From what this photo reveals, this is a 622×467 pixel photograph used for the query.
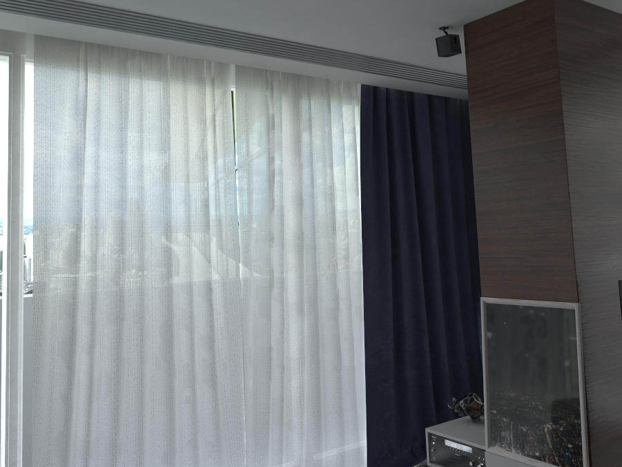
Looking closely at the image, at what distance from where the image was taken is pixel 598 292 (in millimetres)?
2655

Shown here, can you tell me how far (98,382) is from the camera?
3.12 metres

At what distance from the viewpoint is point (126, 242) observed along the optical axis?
10.4 ft

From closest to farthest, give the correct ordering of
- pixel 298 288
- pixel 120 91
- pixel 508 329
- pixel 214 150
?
pixel 508 329 < pixel 120 91 < pixel 214 150 < pixel 298 288

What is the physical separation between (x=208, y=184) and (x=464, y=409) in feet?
6.06

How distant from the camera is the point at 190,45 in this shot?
313 cm

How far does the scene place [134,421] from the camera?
10.4 feet

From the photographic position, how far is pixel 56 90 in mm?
2983

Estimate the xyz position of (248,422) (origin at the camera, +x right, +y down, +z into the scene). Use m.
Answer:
(-0.36, 1.06, 3.56)

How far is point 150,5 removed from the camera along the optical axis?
2.58 meters

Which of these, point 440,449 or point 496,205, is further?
point 440,449

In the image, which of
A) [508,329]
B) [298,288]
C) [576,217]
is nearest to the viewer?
[576,217]

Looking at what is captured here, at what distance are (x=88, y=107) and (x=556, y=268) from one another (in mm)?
2388

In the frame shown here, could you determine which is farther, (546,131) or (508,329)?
(508,329)

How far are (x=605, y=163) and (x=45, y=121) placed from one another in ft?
8.72

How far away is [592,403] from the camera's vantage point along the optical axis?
2580mm

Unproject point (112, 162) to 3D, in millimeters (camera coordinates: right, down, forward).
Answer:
(-1035, -368, 3152)

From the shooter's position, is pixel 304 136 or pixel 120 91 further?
pixel 304 136

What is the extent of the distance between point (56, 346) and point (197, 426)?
868 millimetres

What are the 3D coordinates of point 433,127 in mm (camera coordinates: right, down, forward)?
(919, -797, 4539)

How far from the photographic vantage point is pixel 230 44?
3143mm

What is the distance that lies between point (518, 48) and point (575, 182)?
67cm

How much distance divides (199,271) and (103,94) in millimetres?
1081
